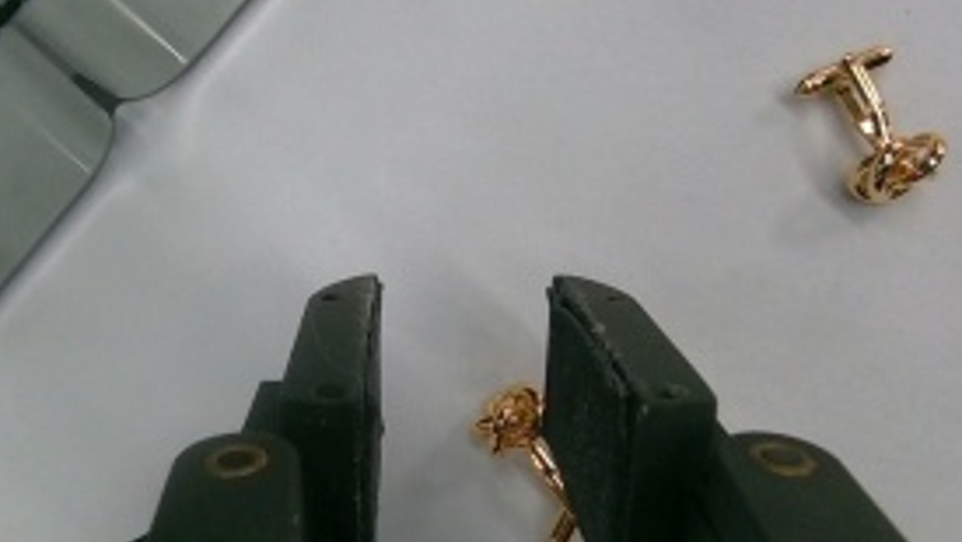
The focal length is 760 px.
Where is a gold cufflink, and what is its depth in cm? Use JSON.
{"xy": [904, 159], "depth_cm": 12.1}
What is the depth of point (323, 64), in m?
0.134
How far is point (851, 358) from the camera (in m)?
0.129
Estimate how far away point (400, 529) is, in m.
0.130
